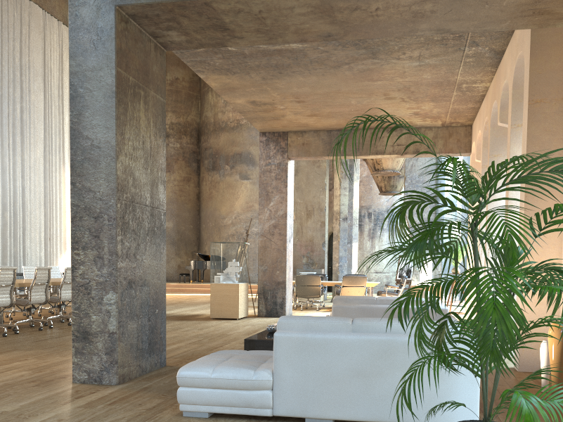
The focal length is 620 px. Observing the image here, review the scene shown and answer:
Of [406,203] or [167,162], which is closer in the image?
[406,203]

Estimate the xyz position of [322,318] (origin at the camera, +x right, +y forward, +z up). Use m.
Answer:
(0.29, 4.19, -0.74)

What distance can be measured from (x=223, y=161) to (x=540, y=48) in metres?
21.7

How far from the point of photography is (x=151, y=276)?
6.11 meters

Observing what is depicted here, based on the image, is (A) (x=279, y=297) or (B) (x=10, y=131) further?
(B) (x=10, y=131)

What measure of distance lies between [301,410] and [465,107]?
8.27 m

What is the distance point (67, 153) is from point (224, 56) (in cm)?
1345

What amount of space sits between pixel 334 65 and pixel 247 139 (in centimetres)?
1859

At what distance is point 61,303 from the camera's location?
39.8 ft

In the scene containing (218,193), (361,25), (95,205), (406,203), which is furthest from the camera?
(218,193)

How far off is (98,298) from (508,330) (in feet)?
12.4

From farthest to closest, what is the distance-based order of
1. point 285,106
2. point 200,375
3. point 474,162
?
point 474,162 → point 285,106 → point 200,375

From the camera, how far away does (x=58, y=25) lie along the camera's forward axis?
2056 cm

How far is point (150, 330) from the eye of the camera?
237 inches

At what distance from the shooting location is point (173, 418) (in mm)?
4125

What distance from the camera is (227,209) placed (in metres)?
27.4

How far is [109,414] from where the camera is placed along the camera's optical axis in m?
4.22

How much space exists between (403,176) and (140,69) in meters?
16.5

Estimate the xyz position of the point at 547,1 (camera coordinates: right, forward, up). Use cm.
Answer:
(218, 539, 169)

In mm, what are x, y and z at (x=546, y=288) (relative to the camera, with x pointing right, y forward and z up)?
(1135, 2623, -331)

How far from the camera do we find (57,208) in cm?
1976

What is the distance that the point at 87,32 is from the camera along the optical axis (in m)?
5.63

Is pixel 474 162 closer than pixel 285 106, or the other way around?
pixel 285 106
